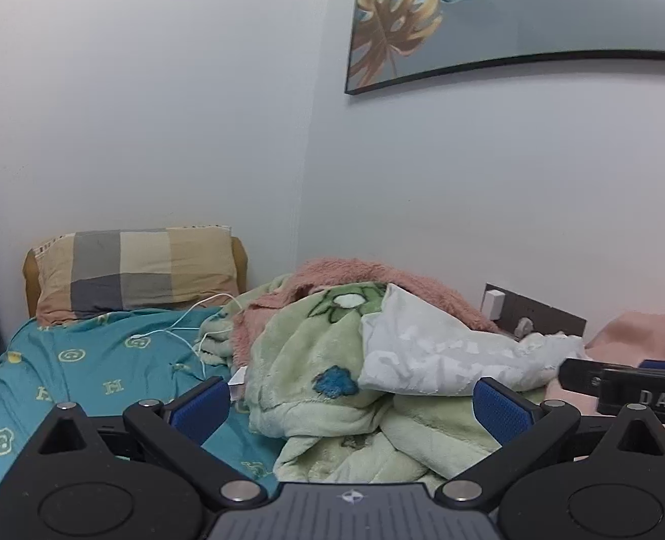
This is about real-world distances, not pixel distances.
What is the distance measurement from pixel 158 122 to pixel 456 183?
1092 millimetres

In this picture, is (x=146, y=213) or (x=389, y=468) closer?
(x=389, y=468)

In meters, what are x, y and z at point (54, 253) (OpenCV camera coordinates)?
(-0.935, -0.068, 1.017)

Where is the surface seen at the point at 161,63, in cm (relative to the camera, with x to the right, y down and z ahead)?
(-66.5, -80.0, 119.2)

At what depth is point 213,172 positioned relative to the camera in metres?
1.414

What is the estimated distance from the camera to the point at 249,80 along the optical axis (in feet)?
4.558

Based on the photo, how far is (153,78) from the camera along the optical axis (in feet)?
3.920

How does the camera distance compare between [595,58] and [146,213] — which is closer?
[595,58]

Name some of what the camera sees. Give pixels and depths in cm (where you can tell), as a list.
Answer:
- checked pillow (136, 272): 109.5 cm
- white cable (184, 328)
- teal sheet (96, 378): 69.5 cm
- white garment (441, 353): 43.6 cm

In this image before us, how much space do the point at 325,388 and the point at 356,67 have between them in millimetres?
1135

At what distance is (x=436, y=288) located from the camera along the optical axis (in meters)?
0.704

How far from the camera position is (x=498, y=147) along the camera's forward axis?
2.552 feet

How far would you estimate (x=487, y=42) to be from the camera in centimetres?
74.3

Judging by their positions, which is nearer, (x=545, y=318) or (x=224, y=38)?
(x=545, y=318)

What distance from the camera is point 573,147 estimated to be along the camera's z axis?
2.024ft

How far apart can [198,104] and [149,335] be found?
90.3 cm

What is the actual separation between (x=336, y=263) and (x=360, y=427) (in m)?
0.366

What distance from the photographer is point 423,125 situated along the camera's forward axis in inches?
38.68
